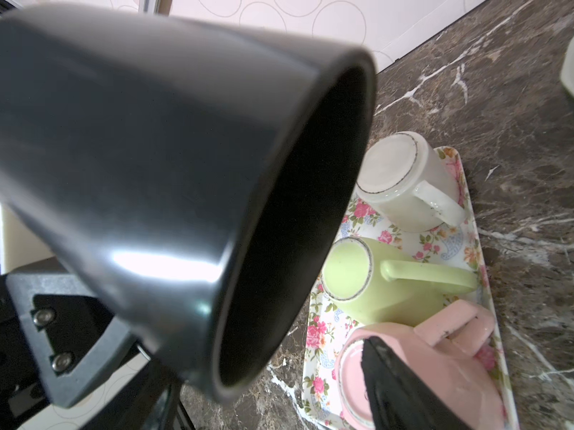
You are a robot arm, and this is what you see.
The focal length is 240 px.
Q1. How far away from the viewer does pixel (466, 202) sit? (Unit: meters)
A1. Estimated at 0.258 m.

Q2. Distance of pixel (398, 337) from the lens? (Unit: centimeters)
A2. 16.6 cm.

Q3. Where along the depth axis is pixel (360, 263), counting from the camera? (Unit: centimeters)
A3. About 21.3 cm.

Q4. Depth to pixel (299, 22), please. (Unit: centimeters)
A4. Looks like 47.8 cm.

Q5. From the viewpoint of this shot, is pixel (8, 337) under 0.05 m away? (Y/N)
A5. N.

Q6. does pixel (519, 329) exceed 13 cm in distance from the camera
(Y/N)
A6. Y.

